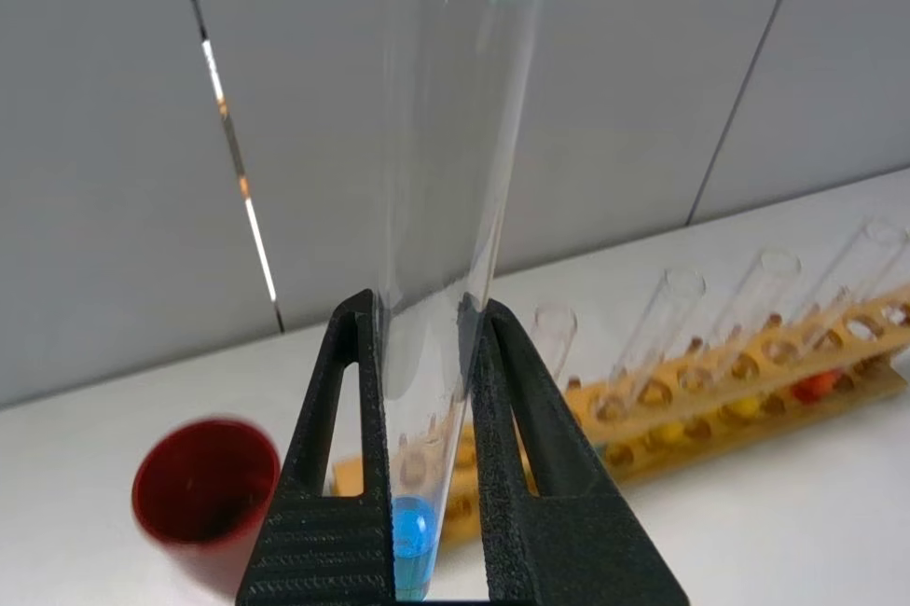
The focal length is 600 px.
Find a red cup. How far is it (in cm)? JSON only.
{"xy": [207, 476], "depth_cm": 38.4}
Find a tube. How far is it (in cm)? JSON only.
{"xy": [679, 292], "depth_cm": 27.7}
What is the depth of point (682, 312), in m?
0.280
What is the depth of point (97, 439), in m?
0.464
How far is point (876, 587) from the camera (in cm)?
35.4
